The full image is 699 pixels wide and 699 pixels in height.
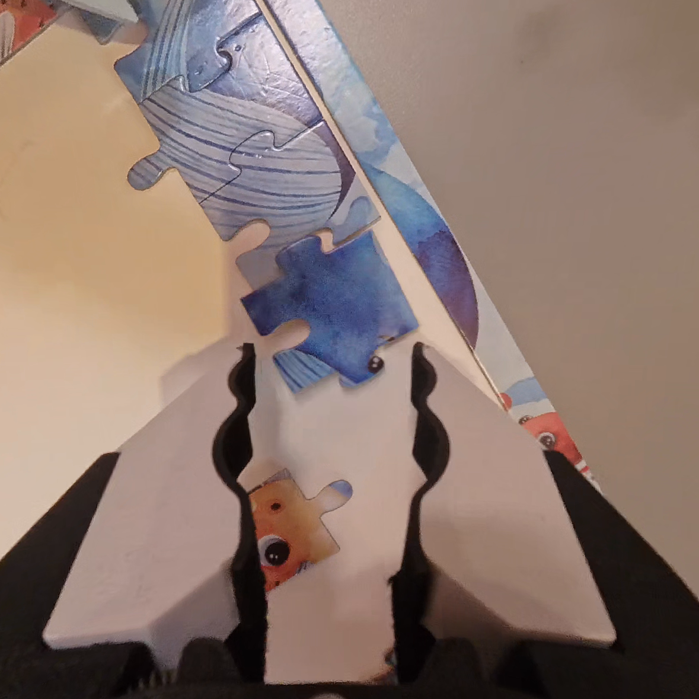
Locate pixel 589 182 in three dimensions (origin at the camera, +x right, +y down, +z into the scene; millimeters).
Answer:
(72, -49, 154)

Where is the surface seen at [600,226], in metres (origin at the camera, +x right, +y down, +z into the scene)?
(0.077, -0.037, 0.154)

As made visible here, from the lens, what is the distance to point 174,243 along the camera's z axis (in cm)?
15.7

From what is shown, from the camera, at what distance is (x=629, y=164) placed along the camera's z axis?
6.03 inches

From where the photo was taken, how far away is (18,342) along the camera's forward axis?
0.160 meters

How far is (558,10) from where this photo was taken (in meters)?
0.151

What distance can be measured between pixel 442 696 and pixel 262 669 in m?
0.146

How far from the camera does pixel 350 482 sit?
0.160 meters

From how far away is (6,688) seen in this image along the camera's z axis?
0.166 ft

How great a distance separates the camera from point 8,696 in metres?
0.050

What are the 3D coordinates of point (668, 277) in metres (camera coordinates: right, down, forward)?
(0.098, -0.021, 0.155)

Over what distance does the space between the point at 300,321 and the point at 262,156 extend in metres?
0.052

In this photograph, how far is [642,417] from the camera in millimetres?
157

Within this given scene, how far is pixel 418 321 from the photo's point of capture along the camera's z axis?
157mm
